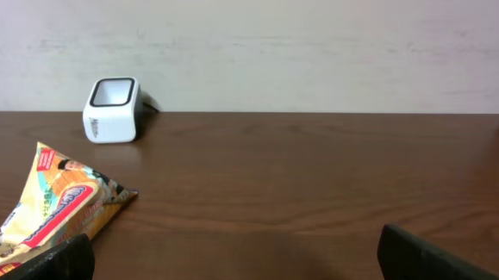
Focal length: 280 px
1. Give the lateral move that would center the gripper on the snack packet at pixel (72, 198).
left by 16.4 centimeters
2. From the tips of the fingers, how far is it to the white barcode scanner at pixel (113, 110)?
43.2 centimeters
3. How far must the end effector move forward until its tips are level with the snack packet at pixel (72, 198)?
17.0 centimeters
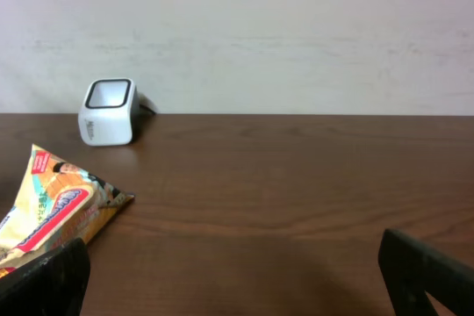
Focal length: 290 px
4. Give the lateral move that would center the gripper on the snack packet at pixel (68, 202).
left by 16.4 centimeters
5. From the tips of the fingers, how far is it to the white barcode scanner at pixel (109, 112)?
43.2 centimeters
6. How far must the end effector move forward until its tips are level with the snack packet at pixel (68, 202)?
17.0 centimeters
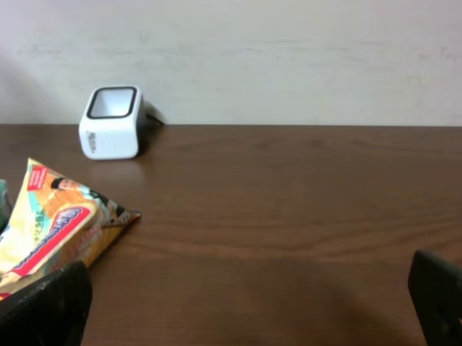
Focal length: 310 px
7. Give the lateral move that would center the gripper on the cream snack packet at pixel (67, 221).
left by 16.2 centimeters
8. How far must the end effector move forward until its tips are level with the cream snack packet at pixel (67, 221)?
16.6 centimeters
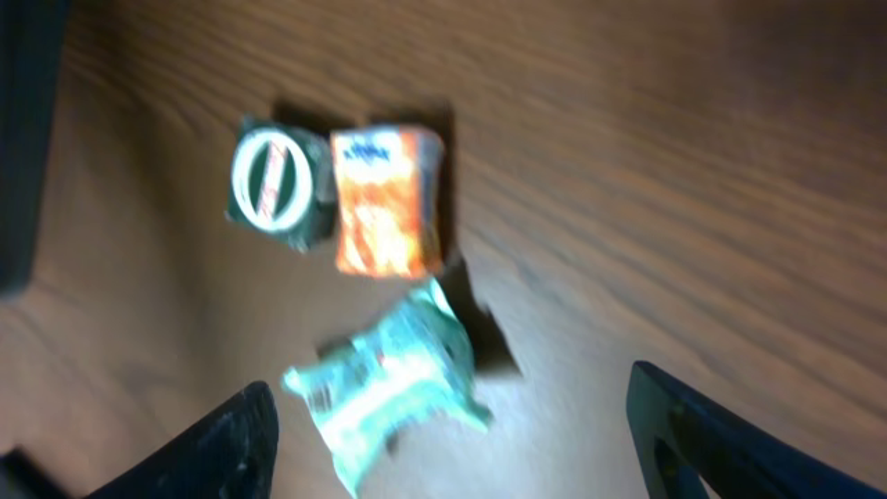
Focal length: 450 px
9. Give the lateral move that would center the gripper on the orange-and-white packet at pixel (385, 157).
left by 2.7 centimeters
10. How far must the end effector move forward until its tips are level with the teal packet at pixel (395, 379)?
10.6 centimeters
